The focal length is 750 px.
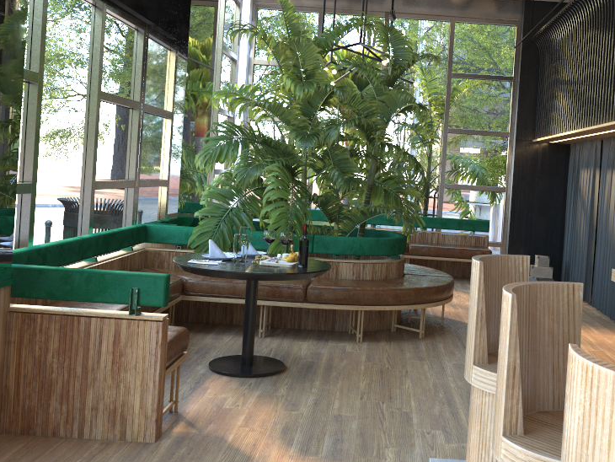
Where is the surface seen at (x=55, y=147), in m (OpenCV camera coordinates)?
(-1.73, -0.59, 5.37)

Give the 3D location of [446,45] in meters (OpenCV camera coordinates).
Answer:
(2.02, -2.72, 10.69)

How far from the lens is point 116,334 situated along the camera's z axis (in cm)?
394

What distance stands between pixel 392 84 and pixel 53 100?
3.31 meters

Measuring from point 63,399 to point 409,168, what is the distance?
4168 millimetres

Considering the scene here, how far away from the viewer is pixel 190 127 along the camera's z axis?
281 inches

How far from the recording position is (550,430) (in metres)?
2.17

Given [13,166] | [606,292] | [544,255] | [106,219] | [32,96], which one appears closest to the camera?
[13,166]

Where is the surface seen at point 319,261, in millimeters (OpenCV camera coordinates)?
(95, 225, 5573)

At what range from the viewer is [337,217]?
728cm

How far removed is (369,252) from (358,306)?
2.15 feet

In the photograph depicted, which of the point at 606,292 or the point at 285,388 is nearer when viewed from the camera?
the point at 285,388

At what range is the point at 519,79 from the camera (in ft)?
34.1

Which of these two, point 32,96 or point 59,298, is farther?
point 32,96

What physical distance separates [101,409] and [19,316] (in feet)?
2.04

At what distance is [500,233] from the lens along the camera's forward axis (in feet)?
35.5

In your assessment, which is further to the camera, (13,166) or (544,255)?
(544,255)

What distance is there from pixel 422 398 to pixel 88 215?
9.53ft

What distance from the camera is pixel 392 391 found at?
498 cm

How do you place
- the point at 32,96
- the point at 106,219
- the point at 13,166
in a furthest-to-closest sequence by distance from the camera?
the point at 106,219
the point at 32,96
the point at 13,166

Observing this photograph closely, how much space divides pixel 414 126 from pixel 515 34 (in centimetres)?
200

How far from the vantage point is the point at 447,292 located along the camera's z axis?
6.78m

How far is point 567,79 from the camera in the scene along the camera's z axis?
8659 millimetres
